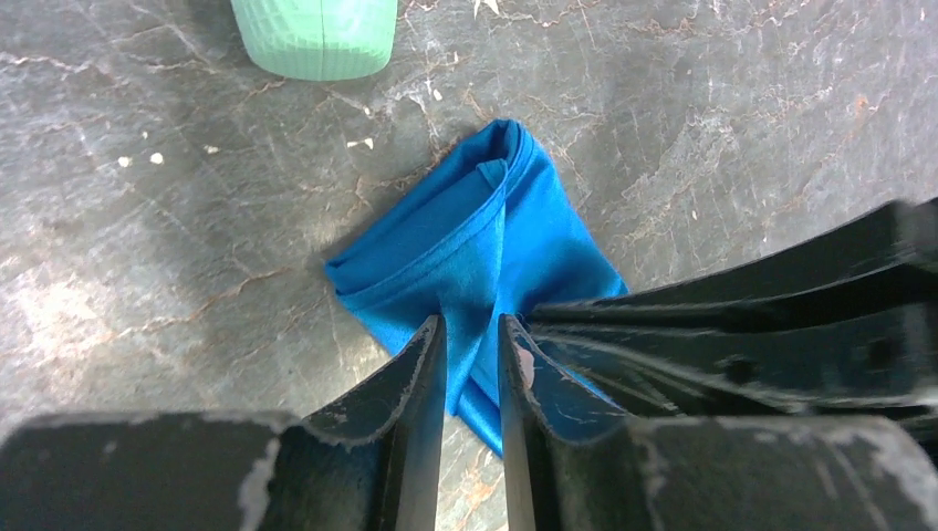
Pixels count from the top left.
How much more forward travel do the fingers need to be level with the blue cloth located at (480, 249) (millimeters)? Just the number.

20

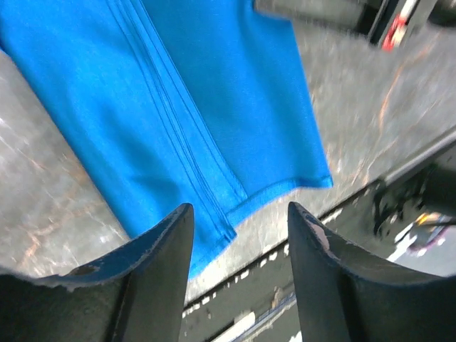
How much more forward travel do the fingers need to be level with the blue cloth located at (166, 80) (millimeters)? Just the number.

95

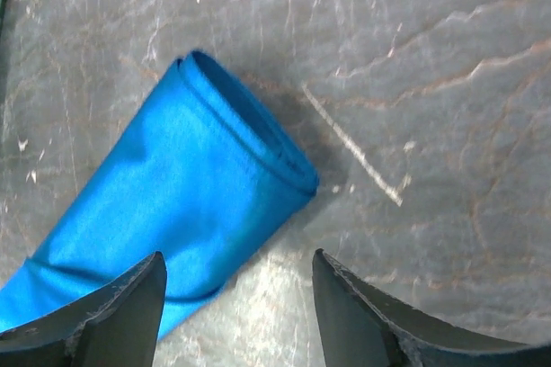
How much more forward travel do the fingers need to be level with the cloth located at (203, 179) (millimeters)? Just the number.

38

